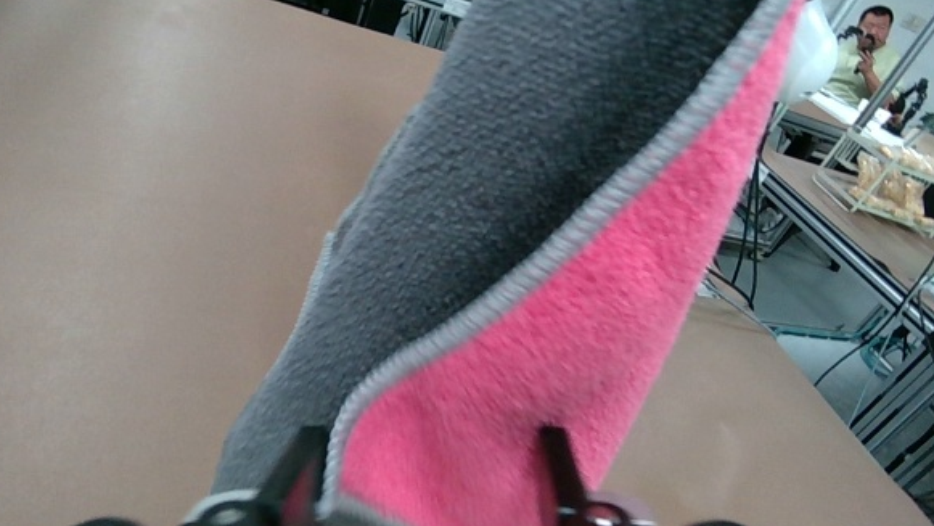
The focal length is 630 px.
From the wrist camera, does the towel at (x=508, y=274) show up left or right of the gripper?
right
